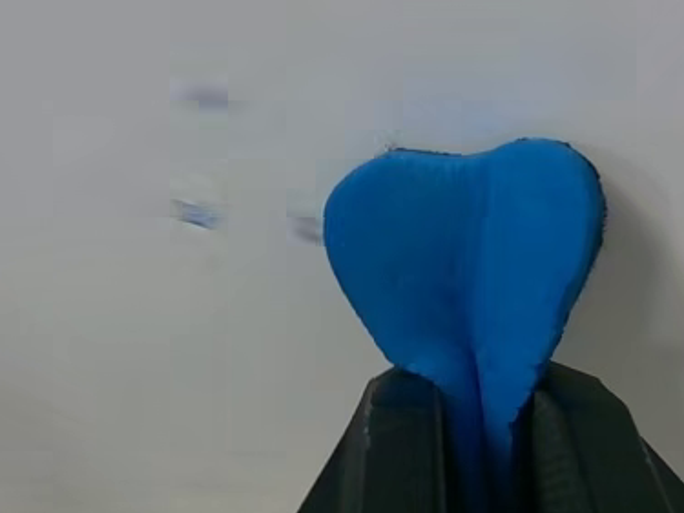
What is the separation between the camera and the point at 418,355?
0.286ft

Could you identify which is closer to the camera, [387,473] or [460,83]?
[387,473]

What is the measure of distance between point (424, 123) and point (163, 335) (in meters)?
0.054

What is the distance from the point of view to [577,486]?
6.7cm

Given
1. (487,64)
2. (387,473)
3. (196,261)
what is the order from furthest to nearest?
(196,261)
(487,64)
(387,473)

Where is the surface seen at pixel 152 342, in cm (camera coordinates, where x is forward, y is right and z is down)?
(11.8, -3.1, 1.4)

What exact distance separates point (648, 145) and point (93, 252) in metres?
0.081

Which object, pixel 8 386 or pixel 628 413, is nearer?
pixel 628 413

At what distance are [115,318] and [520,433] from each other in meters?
0.068

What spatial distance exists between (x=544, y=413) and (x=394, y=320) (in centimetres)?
2.2

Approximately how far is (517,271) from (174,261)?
0.053m

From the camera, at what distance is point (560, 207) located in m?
0.084

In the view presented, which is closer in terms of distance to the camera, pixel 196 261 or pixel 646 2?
pixel 646 2

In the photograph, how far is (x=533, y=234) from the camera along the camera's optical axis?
0.085 metres

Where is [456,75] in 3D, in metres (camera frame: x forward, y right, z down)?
(0.092, 0.015, -0.023)

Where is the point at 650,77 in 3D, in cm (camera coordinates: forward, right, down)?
(8.6, 3.7, -2.2)

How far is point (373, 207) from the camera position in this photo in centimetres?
9.1

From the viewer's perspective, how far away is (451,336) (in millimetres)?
87

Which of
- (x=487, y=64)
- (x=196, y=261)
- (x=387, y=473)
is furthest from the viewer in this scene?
(x=196, y=261)

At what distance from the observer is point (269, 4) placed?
0.091m

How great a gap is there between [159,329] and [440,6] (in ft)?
0.215

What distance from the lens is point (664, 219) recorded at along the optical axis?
9.4 cm

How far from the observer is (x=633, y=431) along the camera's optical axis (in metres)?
0.072
